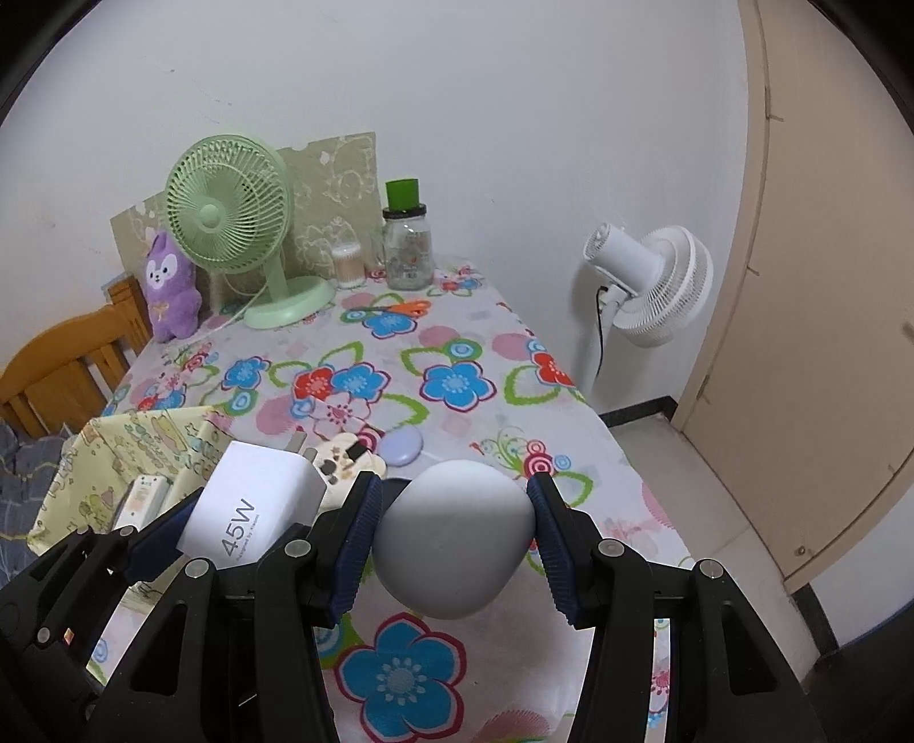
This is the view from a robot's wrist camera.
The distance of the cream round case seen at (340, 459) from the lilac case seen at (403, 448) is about 5.7cm.
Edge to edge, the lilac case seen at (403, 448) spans 4.1cm.
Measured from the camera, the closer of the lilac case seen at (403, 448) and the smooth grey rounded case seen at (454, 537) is the smooth grey rounded case.
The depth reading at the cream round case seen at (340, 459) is 29.6cm.
